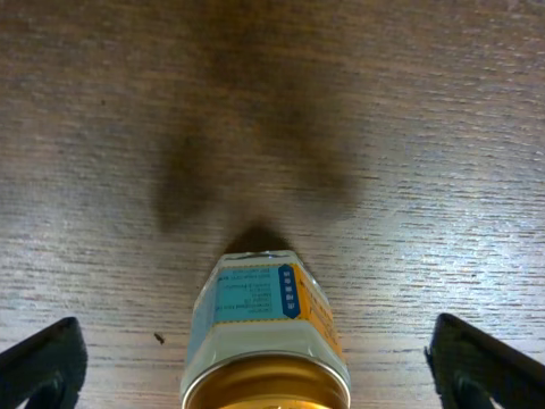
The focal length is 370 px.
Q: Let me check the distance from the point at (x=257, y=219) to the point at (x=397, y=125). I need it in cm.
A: About 4.8 cm.
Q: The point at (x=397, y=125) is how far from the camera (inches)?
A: I'd estimate 4.0 in.
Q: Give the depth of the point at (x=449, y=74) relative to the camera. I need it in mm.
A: It's about 96 mm away.
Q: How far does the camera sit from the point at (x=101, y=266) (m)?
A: Somewhere near 0.118 m.
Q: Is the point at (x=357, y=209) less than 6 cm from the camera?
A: nope
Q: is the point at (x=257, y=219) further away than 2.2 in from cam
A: yep
